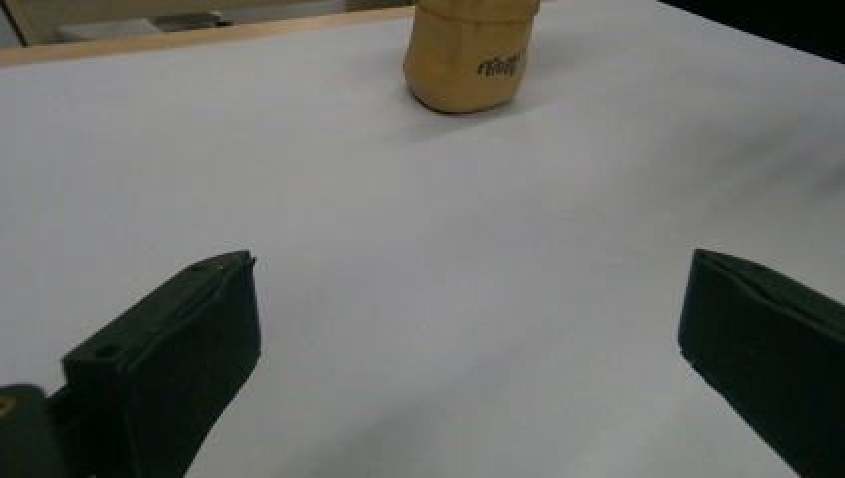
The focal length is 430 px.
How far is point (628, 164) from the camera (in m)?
0.266
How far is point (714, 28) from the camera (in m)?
0.510
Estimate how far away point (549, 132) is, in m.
0.286
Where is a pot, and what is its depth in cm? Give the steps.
Location: (463, 58)
Opposite edges: (405, 56), (525, 56)
Span in the image = 525 - 405 = 120 px
True span ≈ 7.9 cm
Depth = focal length * true span / span in the image = 430 * 7.9 / 120 = 28.3 cm
